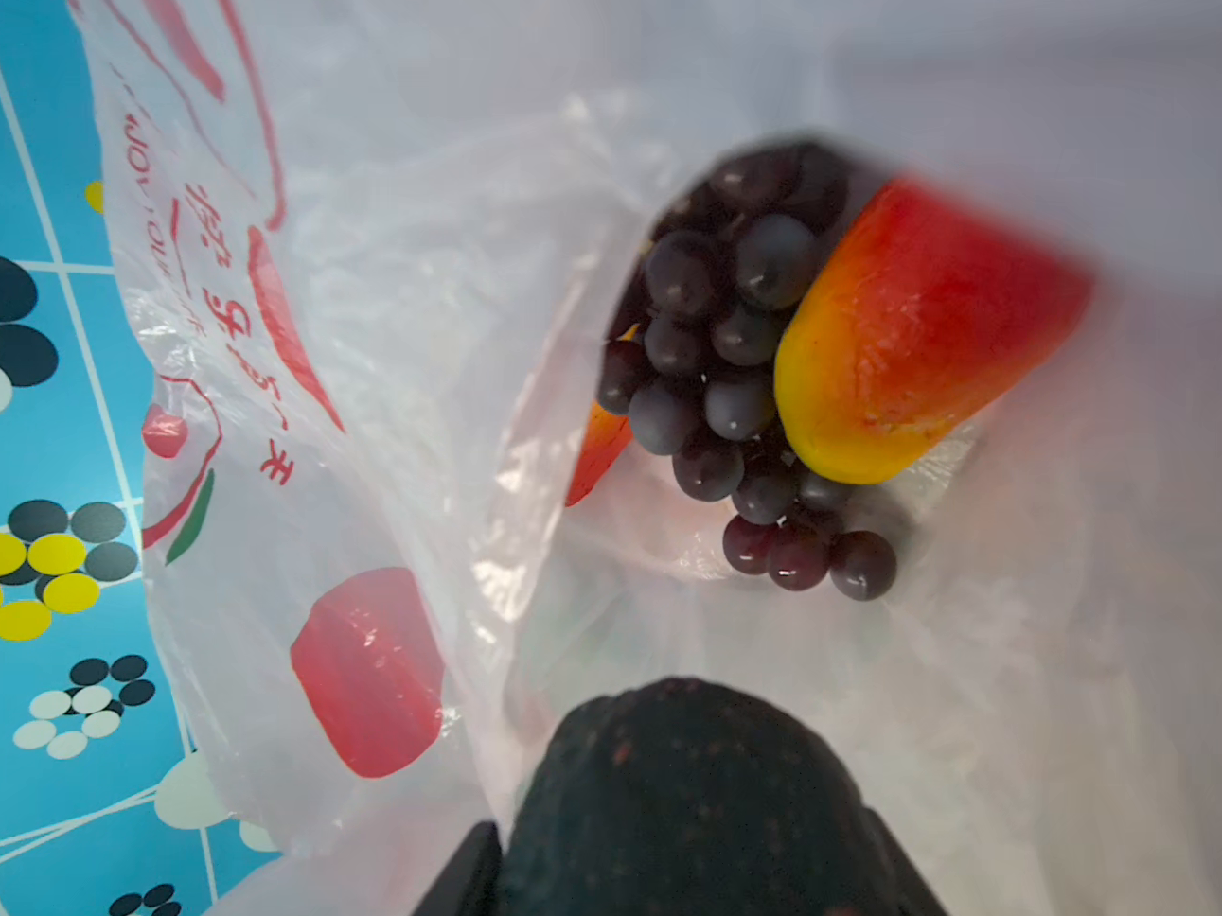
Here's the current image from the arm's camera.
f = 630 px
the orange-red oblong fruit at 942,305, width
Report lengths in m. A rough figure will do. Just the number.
0.04

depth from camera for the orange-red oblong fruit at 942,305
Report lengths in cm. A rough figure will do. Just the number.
12

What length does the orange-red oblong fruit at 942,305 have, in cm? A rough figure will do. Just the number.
6

